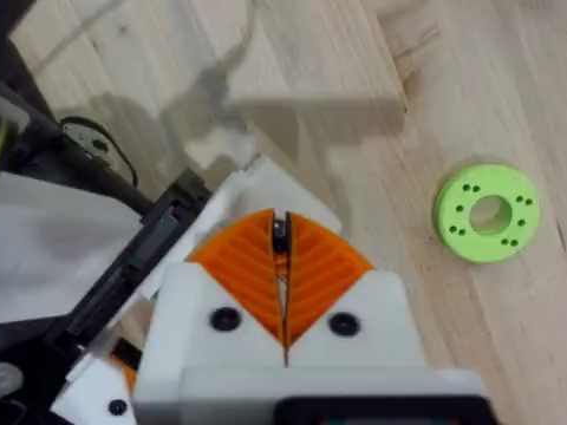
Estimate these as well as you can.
Camera distance of pixel (x=425, y=388) in m?

Roughly 0.103 m

Camera distance of pixel (x=58, y=348) in m?

Roughly 0.204 m

Camera distance of pixel (x=338, y=141) in m?

Roughly 0.383 m

Camera distance of pixel (x=76, y=24) in m?

Roughly 0.355 m

Camera distance of pixel (x=21, y=386) in m?

Roughly 1.224 m

Camera distance of pixel (x=493, y=220) in m?

Roughly 0.399 m

